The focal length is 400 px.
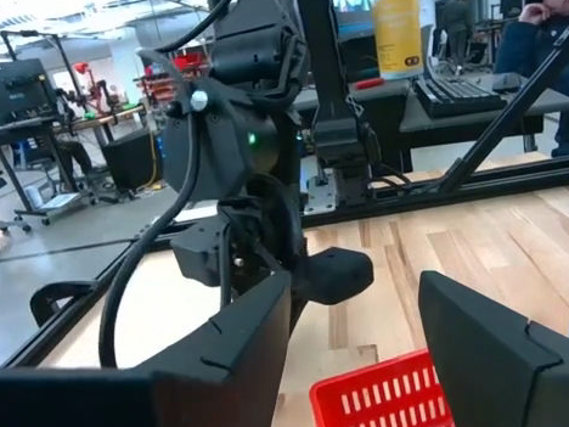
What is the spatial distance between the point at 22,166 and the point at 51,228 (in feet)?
2.170

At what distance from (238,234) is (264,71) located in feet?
0.390

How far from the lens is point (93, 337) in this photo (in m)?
0.467

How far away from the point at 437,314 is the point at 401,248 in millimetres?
416

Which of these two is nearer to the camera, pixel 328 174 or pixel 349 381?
pixel 349 381

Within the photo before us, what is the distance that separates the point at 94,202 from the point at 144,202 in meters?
0.708

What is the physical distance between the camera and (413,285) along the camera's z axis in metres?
0.413

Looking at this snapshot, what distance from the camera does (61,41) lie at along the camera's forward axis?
4499mm

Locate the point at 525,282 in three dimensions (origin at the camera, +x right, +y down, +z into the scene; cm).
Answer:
(24.1, 6.9, 37.0)

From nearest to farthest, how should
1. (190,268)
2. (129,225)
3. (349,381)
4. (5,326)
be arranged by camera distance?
(349,381)
(190,268)
(5,326)
(129,225)

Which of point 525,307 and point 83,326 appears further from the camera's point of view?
point 83,326

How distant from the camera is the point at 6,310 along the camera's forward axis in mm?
2546

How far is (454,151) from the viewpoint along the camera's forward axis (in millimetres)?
832

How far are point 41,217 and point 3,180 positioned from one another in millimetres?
434

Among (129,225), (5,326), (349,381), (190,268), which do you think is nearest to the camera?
(349,381)

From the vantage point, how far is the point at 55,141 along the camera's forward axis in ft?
12.785

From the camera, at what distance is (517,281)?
375mm

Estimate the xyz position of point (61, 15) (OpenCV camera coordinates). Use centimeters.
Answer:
(-244.9, -218.9, 457.8)

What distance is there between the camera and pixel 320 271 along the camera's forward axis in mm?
287

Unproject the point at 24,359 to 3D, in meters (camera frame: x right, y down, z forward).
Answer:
(-0.269, 0.152, 0.433)

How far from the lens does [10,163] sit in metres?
3.827

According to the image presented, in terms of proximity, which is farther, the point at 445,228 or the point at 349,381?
the point at 445,228

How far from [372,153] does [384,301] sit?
0.246m
